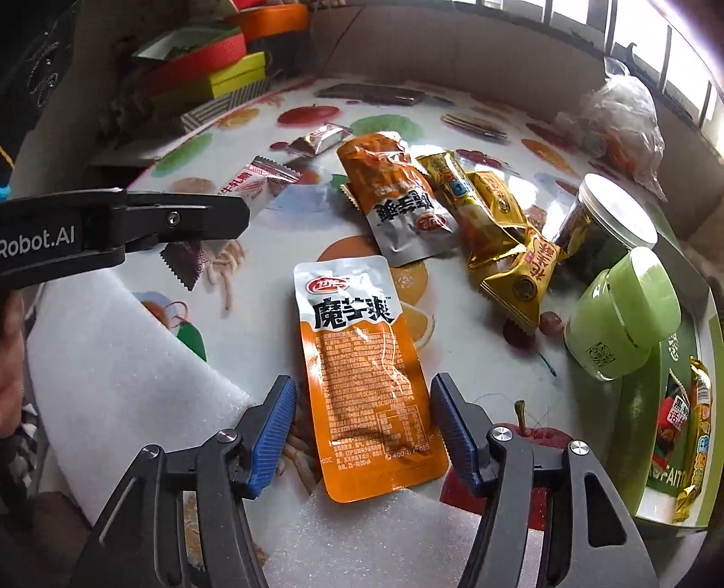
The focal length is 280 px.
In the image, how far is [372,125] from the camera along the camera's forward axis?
0.909 feet

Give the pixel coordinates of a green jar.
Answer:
(624, 312)

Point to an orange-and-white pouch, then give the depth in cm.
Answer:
[362,362], 12.3 cm

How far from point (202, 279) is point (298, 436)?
11.8cm

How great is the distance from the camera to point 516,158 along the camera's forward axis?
0.245m

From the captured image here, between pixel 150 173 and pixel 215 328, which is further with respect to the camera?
pixel 150 173

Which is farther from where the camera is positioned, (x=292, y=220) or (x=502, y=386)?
(x=292, y=220)

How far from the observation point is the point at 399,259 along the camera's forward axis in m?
0.161

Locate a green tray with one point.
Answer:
[710, 362]

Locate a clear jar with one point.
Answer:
(593, 225)

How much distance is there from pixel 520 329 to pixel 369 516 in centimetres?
12.2

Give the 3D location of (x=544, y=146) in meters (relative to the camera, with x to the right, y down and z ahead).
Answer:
(0.260, -0.229, 0.281)

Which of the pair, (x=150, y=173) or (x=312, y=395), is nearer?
(x=312, y=395)

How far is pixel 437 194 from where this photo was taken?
190 millimetres

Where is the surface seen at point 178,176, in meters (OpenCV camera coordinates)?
(-0.207, -0.150, 0.242)

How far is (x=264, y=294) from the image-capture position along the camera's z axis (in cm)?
15.4

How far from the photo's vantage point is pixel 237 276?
0.531 feet

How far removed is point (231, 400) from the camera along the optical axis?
0.119 m

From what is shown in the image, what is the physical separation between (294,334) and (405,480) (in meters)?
0.088

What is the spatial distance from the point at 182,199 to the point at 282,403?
0.279 feet

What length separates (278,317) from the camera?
0.480 ft
